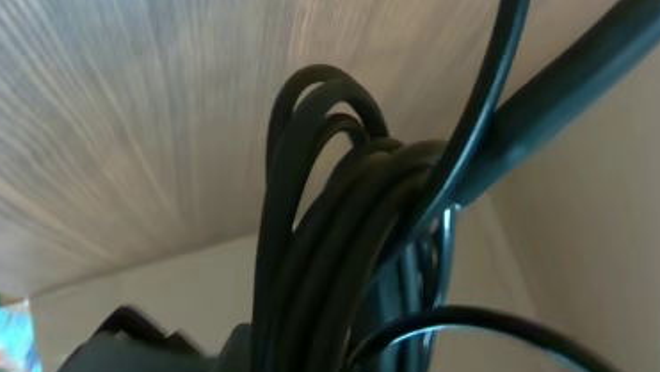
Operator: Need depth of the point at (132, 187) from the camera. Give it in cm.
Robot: 53.9
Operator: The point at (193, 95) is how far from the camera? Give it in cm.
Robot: 39.2
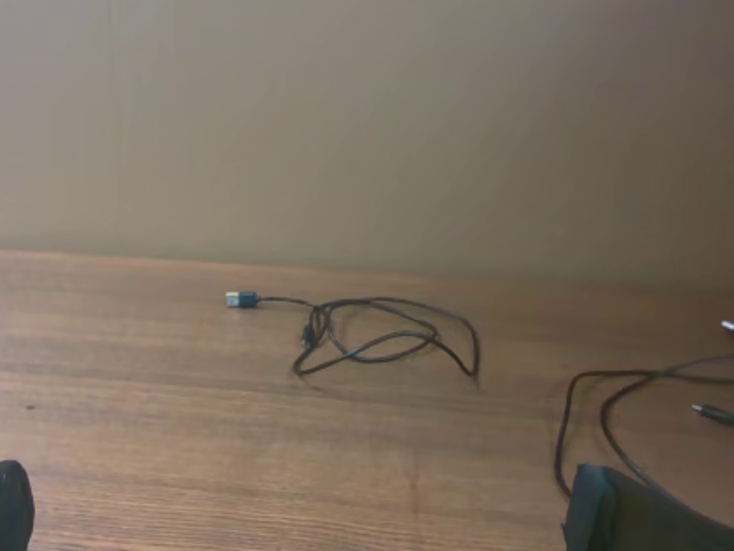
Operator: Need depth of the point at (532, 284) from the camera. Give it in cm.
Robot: 64.8
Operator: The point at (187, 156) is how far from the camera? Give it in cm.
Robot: 58.8
